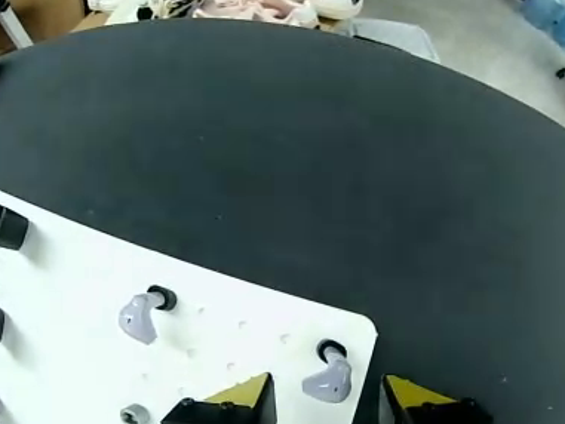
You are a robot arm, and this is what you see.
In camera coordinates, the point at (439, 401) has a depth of 8 cm.
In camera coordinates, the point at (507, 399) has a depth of 12 cm.
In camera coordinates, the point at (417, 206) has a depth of 16 cm.
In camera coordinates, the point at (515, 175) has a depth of 17 cm.
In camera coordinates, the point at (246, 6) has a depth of 47 cm.
